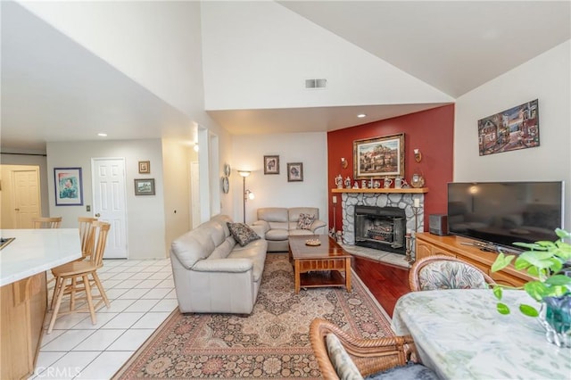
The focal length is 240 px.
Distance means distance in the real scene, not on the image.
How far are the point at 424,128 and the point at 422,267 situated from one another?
3352 mm

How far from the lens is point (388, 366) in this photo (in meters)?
1.22

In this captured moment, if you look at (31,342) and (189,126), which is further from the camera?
(189,126)

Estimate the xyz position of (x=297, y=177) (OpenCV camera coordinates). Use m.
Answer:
(0.30, -0.32, 5.97)

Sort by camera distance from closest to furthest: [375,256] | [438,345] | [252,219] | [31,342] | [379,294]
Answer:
[438,345]
[31,342]
[379,294]
[375,256]
[252,219]

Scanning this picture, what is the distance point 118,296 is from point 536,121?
17.0 feet

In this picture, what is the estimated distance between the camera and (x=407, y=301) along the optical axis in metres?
1.33

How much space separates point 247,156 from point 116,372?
4740mm

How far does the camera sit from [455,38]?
2717 millimetres

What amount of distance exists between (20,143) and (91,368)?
506 centimetres

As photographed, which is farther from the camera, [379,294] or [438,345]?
[379,294]

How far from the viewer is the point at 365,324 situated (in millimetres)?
2387

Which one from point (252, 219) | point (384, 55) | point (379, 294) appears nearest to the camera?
point (379, 294)

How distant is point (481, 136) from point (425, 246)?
164cm

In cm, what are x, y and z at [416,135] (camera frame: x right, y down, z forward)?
(235, -99, 430)

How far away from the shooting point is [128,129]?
3.87m

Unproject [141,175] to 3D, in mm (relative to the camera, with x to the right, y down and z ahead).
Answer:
(-2847, -291, 4734)

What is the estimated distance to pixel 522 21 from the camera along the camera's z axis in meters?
2.18

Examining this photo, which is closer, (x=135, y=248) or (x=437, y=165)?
(x=437, y=165)

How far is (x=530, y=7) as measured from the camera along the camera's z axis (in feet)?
6.76

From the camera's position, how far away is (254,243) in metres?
4.05

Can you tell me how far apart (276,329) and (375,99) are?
3496mm

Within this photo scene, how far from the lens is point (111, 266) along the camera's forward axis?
4363 millimetres
